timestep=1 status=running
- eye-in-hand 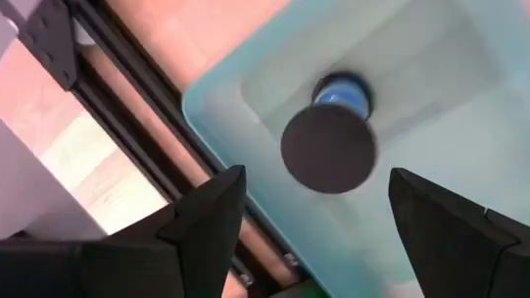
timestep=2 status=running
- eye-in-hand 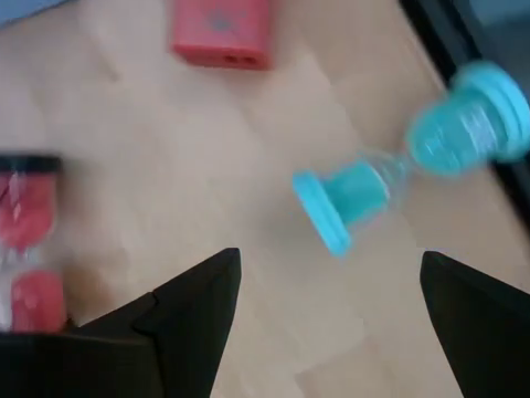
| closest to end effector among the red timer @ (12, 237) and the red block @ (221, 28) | red block |
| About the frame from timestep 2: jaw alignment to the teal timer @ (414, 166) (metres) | right: 0.05 and up: 0.01 |
